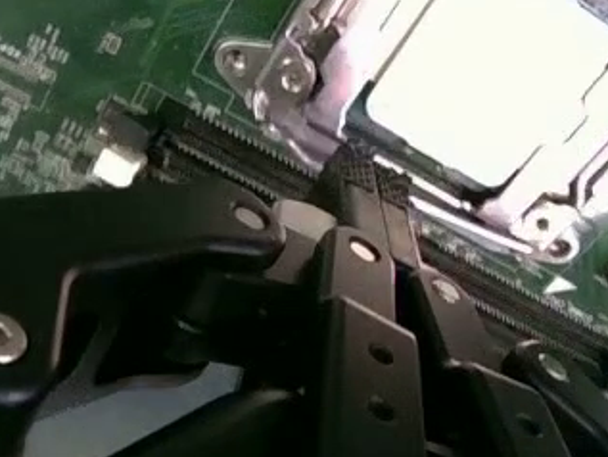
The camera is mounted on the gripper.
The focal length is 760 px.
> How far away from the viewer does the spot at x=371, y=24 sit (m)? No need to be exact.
It's about 0.16 m away.
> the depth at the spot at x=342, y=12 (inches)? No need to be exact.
The camera is 6 in from the spot at x=342, y=12.
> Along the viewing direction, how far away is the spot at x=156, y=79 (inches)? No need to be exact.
Roughly 7 in.
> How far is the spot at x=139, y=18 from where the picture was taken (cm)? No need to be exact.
Roughly 17 cm from the viewpoint.
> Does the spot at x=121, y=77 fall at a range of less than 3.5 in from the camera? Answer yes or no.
No.
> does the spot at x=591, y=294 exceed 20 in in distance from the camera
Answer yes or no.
No.
